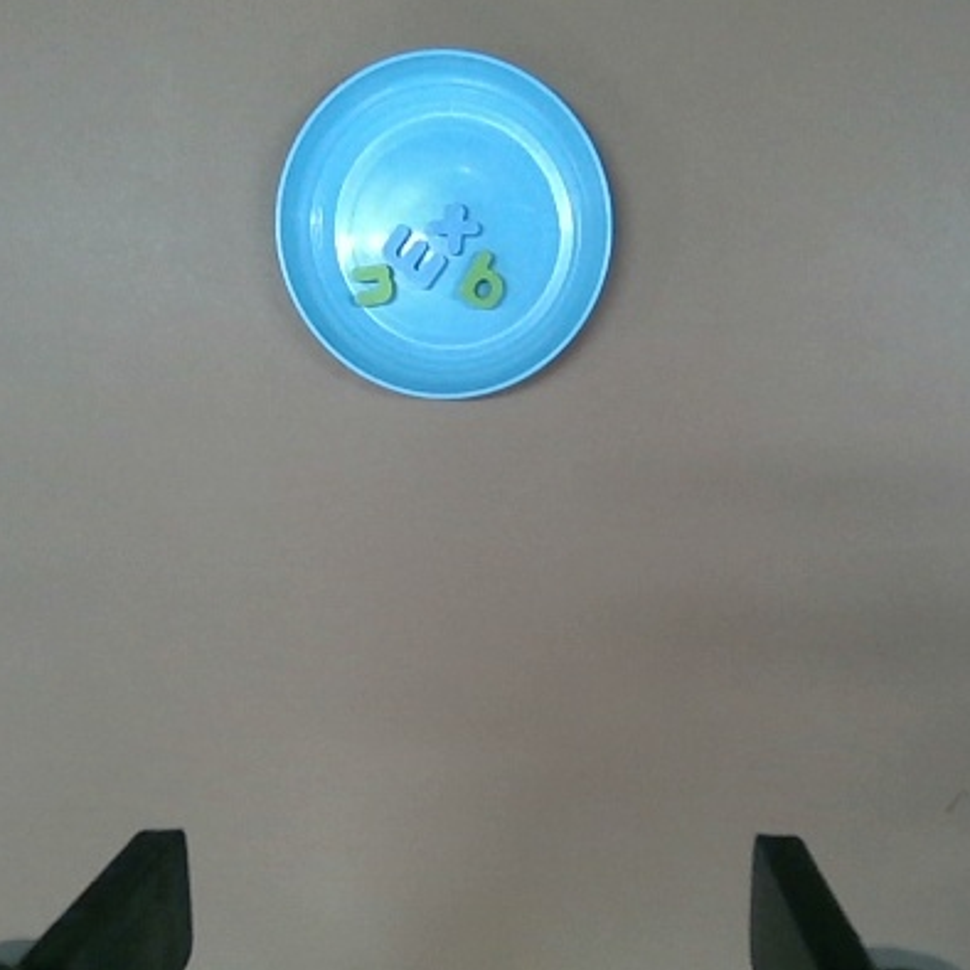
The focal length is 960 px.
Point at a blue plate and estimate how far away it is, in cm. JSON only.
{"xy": [441, 203], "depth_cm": 57.8}
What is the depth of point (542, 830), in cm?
66.3
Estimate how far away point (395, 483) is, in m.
0.62
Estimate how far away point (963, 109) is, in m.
0.57
